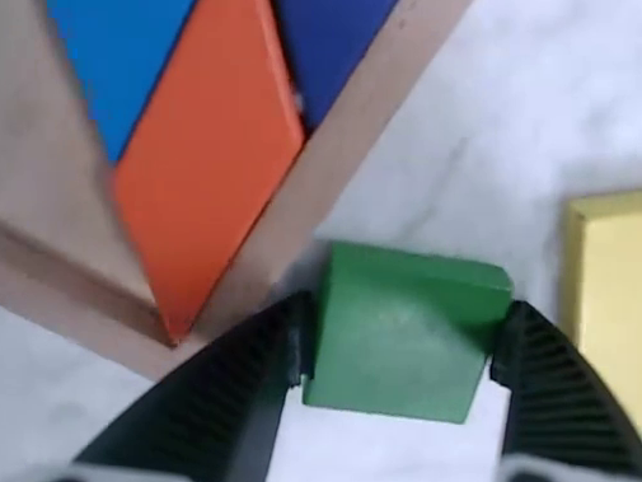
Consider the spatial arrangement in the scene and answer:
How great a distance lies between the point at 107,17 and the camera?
94 millimetres

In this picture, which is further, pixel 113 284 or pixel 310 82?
pixel 113 284

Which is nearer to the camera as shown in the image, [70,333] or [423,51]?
[423,51]

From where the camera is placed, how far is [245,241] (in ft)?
0.361

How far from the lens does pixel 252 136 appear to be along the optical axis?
0.100 m

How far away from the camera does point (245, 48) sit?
0.307 feet

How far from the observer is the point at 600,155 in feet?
0.347

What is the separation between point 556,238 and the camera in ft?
0.373

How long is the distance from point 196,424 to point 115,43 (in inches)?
2.49

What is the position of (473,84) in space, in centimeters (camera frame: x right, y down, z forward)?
(2.7, -2.8, 10.1)

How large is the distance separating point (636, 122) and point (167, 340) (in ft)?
0.329

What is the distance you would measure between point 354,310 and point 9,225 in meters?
0.070

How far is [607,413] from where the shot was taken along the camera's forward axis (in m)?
0.090

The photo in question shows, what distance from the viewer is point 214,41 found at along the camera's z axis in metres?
0.093

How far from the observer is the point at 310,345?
121 millimetres

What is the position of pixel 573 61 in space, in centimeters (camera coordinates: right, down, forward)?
(4.4, -3.1, 9.9)

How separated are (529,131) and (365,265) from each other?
0.128 feet

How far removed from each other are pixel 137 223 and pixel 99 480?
0.048m

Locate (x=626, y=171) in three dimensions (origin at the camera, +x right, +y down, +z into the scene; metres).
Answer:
(0.057, -0.013, 0.107)

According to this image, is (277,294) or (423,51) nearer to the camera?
(423,51)

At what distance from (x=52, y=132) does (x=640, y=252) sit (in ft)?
0.356
